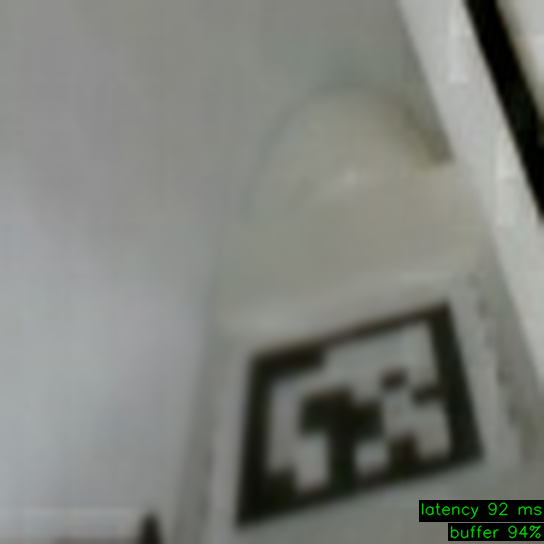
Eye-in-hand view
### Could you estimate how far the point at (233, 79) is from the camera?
~14.0 cm

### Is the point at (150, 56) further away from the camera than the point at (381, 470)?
yes

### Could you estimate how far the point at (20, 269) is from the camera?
~14.7 cm

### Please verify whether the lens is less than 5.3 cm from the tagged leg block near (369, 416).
no

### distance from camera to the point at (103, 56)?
~14.0 cm

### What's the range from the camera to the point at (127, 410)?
~15.0 cm

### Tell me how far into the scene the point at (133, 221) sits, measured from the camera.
~14.5 cm

